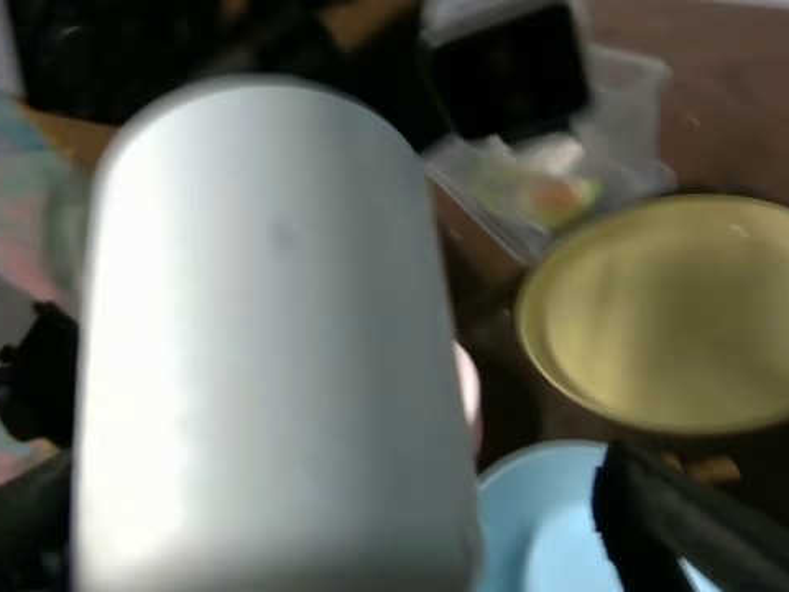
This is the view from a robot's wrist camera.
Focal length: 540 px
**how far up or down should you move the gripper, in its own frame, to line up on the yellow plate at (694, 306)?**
down by 7.6 centimetres

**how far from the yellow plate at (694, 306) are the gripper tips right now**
around 33.1 centimetres

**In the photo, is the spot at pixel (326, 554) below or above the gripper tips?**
below

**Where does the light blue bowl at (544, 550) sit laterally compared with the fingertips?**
right by 10.6 centimetres

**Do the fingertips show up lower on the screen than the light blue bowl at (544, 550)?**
no

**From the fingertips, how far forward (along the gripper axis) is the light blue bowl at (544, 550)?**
around 12.5 centimetres

